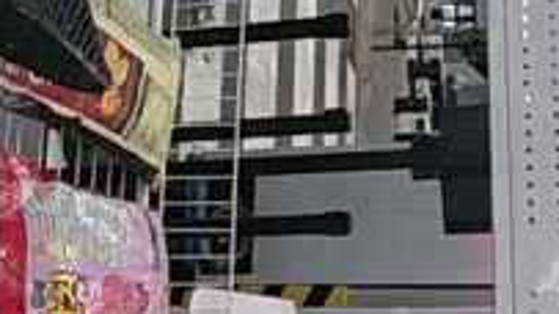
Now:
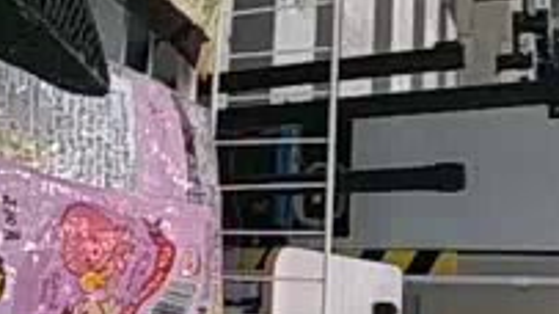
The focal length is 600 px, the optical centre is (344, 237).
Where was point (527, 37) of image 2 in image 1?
[422, 83]
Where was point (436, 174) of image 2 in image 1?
[326, 221]
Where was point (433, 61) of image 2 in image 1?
[324, 125]
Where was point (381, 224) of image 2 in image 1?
[280, 263]
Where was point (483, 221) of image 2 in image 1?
[369, 260]
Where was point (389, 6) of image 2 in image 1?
[291, 66]
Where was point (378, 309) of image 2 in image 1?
out of view
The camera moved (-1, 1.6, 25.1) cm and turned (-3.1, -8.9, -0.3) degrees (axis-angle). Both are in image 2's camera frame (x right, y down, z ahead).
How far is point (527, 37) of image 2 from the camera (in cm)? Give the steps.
Match in image 1: (422, 83)
Lens distortion: small
Without the rotation = (422, 83) rotated by (3.1, 8.9, 0.3) degrees = (523, 43)
Parallax in y = 43 - 37 = 6 px, too small to triangulate
Depth ≈ 817.0 cm
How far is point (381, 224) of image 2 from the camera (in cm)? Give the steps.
Match in image 1: (280, 263)
Lens distortion: small
Without the rotation = (280, 263) rotated by (3.1, 8.9, 0.3) degrees = (373, 230)
Parallax in x = 373 - 381 = -8 px, too small to triangulate
Depth ≈ 190.7 cm
